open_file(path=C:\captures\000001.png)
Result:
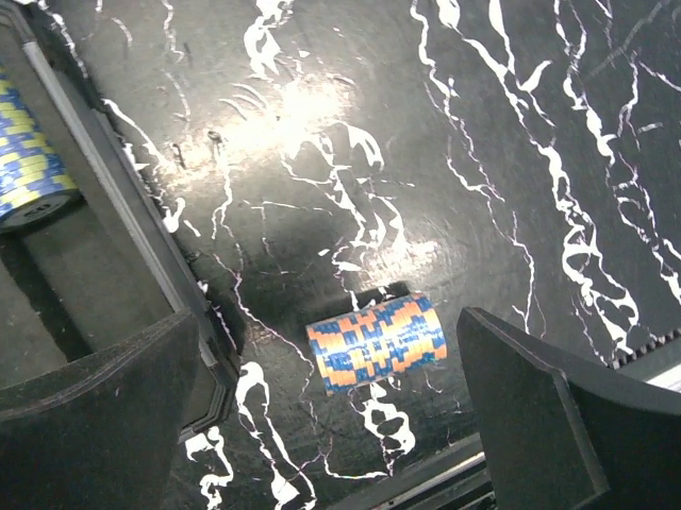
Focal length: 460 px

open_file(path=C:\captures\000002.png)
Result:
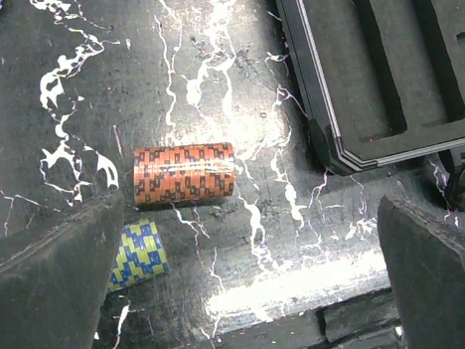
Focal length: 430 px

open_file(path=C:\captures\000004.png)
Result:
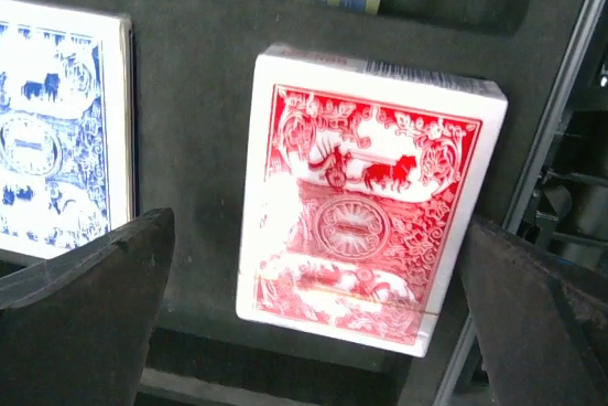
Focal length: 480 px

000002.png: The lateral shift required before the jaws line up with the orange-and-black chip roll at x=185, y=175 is 45 millimetres to the left.
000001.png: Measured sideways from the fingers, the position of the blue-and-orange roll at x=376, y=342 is 23 millimetres to the right.
